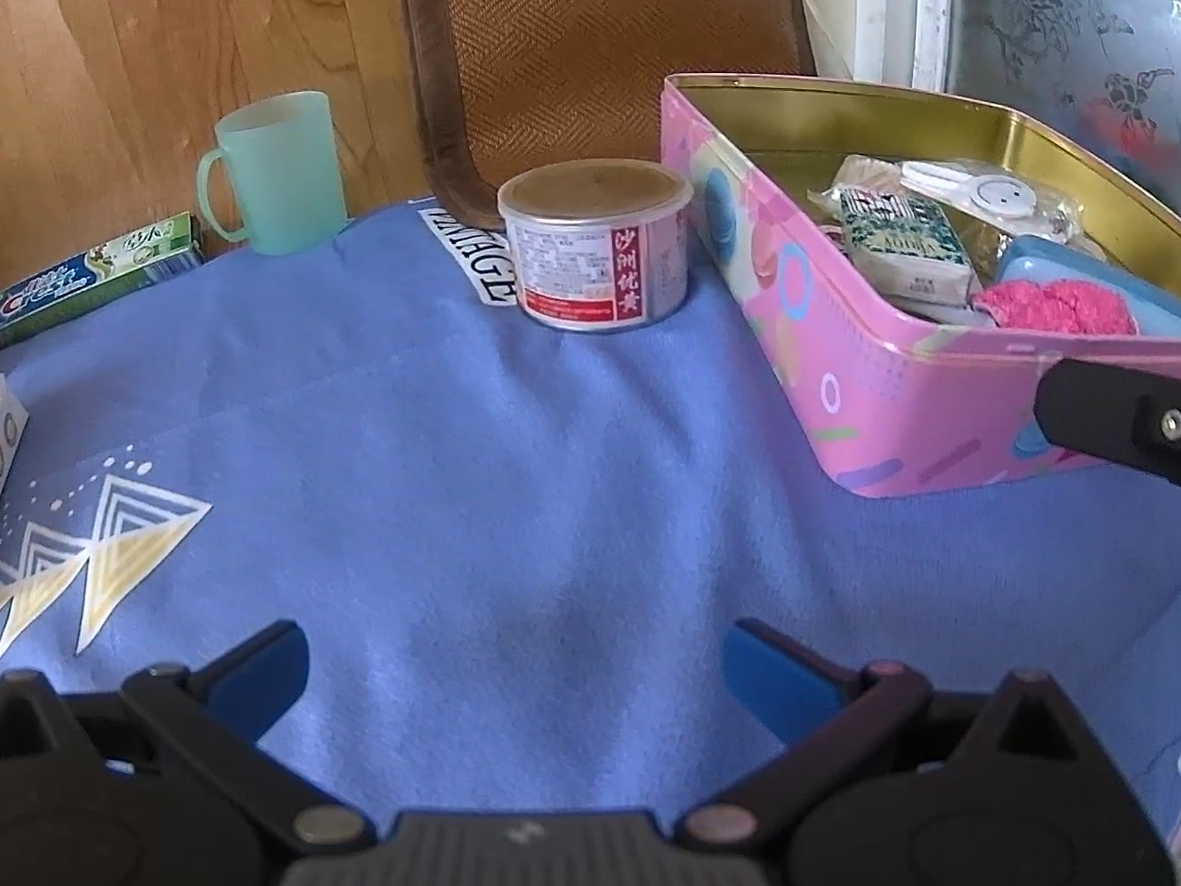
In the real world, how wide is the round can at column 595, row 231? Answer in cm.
7.4cm.
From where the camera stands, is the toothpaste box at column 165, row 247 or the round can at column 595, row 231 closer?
The round can.
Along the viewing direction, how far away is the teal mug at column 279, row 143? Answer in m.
0.360m.
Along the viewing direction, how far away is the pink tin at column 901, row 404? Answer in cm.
17.0cm.
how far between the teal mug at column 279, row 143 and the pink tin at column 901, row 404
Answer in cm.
37.5cm.
